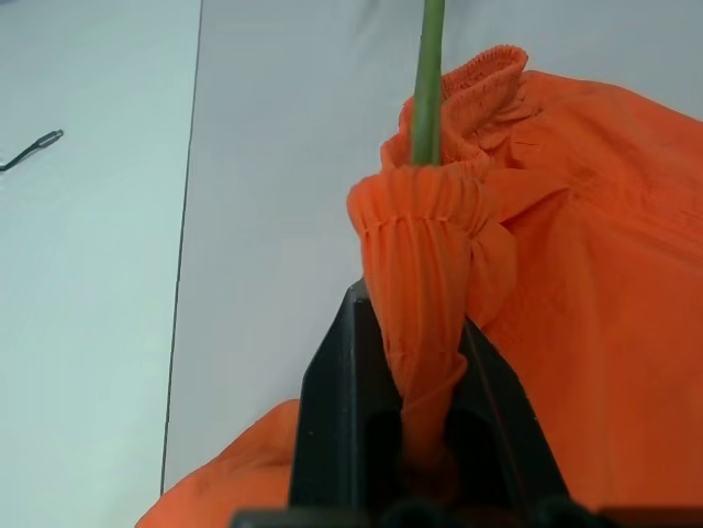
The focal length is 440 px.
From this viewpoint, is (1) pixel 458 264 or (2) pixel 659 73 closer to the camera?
(1) pixel 458 264

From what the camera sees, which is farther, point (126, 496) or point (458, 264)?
point (126, 496)

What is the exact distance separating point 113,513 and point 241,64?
36.0 centimetres

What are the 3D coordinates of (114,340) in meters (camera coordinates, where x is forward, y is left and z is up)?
(0.310, 0.170, -0.053)

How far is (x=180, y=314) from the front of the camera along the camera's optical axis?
29.5 cm

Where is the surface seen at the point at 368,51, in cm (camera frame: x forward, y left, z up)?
(33.4, -1.4, 16.7)

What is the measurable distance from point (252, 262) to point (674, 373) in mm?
234

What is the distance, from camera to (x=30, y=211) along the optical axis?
0.418 m

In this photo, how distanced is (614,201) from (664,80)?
102 mm

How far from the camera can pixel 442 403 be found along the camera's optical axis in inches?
2.38

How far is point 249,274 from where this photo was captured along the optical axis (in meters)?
0.286

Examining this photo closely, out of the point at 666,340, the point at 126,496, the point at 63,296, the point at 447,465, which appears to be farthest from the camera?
the point at 63,296

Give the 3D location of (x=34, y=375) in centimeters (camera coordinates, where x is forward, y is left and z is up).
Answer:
(32.6, 24.1, -8.3)

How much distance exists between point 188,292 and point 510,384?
0.896 ft

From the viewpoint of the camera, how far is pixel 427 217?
63mm

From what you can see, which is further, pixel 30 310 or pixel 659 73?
pixel 30 310

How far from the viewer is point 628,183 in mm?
192

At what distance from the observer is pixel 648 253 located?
0.186 metres

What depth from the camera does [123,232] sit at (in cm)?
35.3

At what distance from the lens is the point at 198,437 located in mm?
253

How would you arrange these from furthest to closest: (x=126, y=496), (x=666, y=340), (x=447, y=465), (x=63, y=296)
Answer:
(x=63, y=296) → (x=126, y=496) → (x=666, y=340) → (x=447, y=465)

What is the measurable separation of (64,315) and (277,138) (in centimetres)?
22.0

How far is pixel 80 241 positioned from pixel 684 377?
16.64 inches
